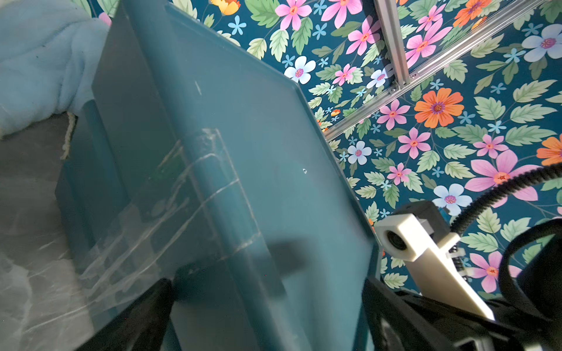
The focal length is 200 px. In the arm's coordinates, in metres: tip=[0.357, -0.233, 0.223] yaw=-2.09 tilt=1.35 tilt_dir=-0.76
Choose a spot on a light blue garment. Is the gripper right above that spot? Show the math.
Light blue garment: at (51, 38)
Spot straight below the gripper: (272, 287)
Gap right in the picture ≈ -0.188 m
Gap up in the picture ≈ 0.193 m
Picture right, in the arm's axes = (cos(yaw), sin(yaw)) = (cos(-2.09), sin(-2.09)) = (-0.496, -0.868)
Picture up, in the arm's axes = (-sin(yaw), cos(yaw)) = (0.868, -0.496)
Move = gap right * picture right + gap up * picture up = -0.188 * (-0.496, -0.868) + 0.193 * (0.868, -0.496) = (0.261, 0.067) m
New position = tip + move = (0.357, -0.233) + (0.261, 0.067) = (0.618, -0.166) m
Distance to move = sqrt(0.261^2 + 0.067^2) = 0.269 m
Lined up (within 0.02 m)? 0.269 >= 0.02, so no
